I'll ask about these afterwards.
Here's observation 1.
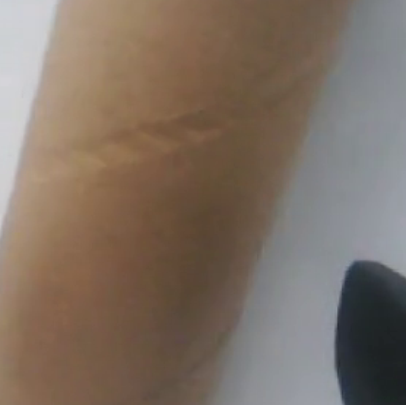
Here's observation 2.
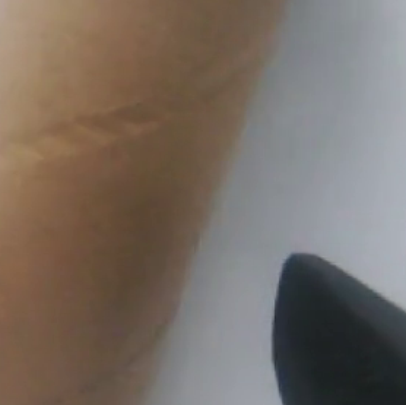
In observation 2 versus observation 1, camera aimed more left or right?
right

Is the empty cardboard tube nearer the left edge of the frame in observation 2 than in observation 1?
yes

